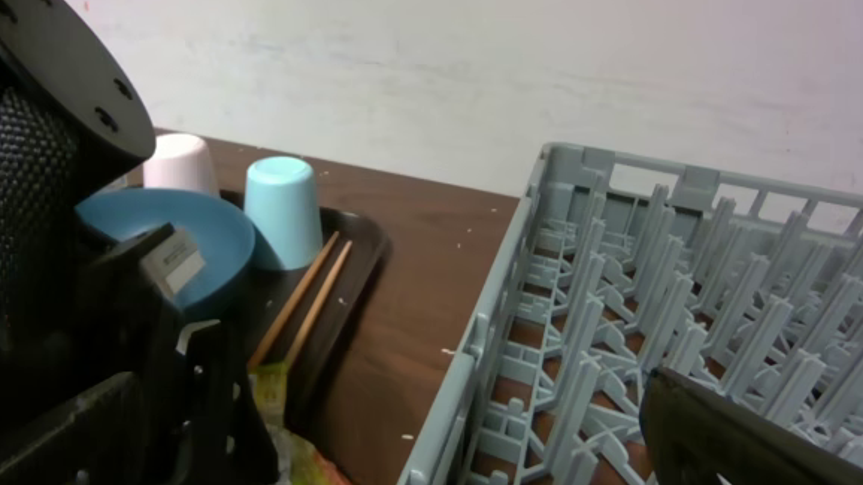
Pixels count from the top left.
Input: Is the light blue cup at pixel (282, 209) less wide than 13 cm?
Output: Yes
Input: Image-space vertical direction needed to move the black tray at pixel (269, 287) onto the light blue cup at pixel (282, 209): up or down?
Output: up
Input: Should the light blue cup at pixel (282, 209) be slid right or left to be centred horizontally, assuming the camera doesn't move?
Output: right
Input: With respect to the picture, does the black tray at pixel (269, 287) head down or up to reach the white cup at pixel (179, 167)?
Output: up
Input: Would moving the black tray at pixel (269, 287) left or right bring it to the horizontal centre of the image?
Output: right
